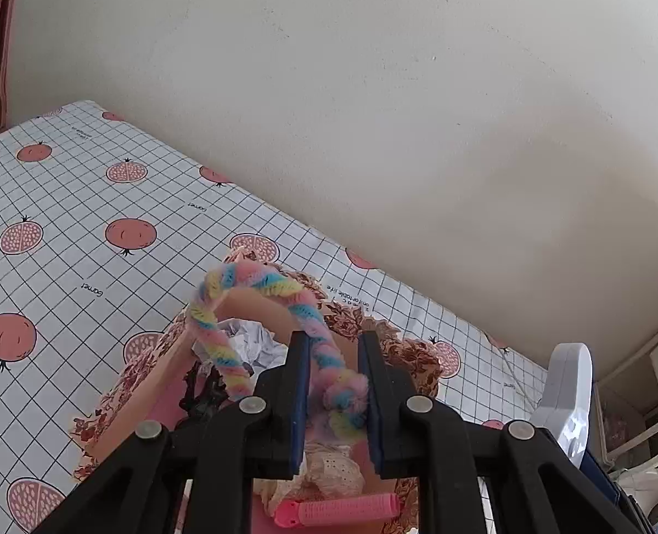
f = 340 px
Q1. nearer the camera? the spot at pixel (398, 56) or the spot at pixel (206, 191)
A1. spot at pixel (398, 56)

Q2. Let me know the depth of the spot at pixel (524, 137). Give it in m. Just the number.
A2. 0.411

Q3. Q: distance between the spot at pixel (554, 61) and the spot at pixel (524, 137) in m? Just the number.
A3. 0.131

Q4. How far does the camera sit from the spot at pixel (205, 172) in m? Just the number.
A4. 0.537

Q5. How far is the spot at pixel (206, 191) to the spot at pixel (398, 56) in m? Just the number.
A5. 0.363

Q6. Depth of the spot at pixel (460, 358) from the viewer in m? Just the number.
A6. 0.484

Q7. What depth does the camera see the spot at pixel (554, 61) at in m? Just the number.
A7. 0.328

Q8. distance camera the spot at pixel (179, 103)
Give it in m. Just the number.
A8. 0.566

